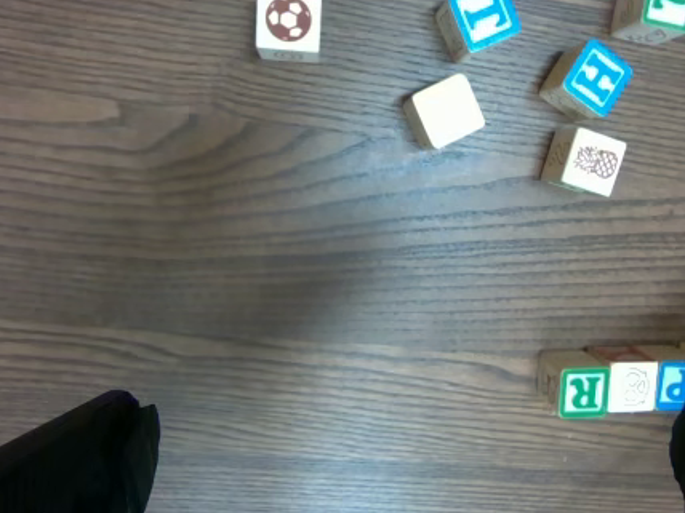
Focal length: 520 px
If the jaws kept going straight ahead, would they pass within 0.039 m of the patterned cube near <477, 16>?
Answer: no
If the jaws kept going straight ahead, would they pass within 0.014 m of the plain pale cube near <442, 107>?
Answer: no
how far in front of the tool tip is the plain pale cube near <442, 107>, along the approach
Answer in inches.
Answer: 7.7 in
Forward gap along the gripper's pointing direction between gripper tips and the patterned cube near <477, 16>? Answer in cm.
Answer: 21.3 cm
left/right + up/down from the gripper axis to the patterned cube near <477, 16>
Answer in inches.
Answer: 1.6 in right and 2.3 in up
